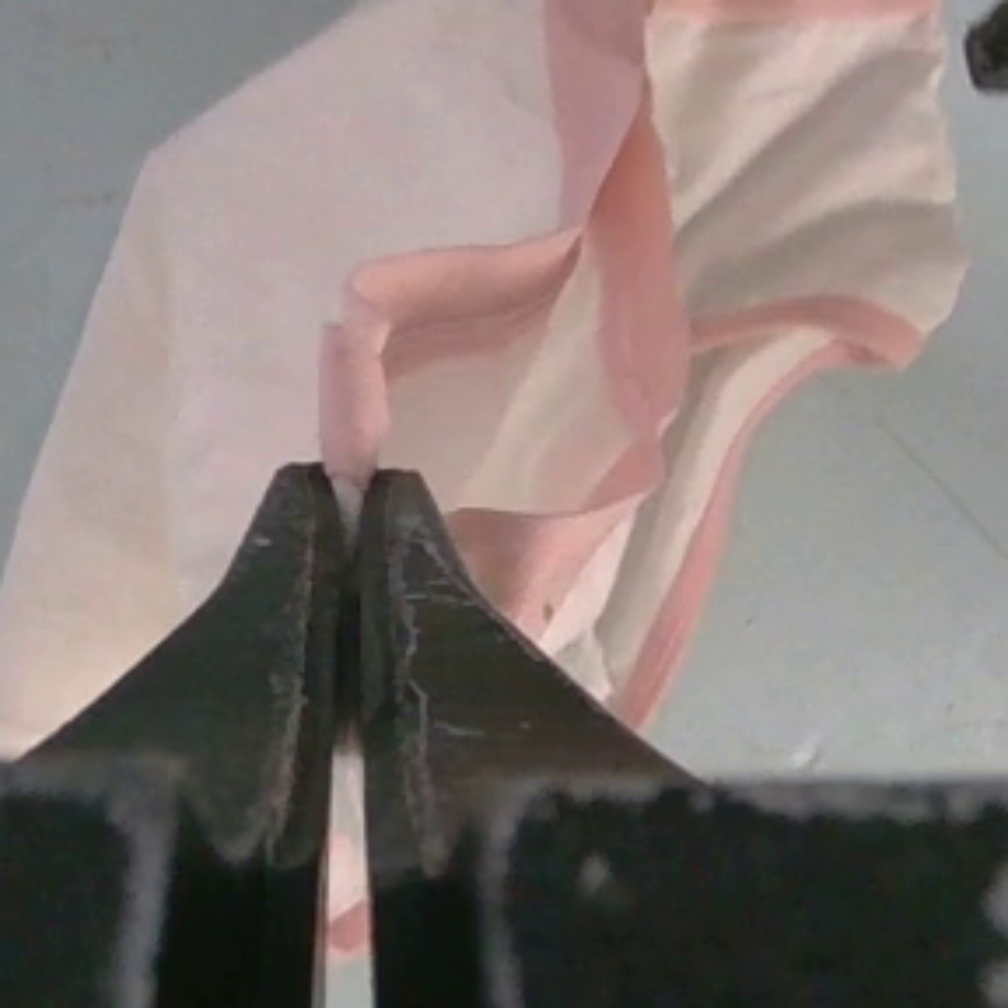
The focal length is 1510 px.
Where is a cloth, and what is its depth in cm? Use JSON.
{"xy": [645, 267], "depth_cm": 19.8}
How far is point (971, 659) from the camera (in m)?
0.323
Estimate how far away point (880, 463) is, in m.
0.317
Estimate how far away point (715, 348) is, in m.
0.291
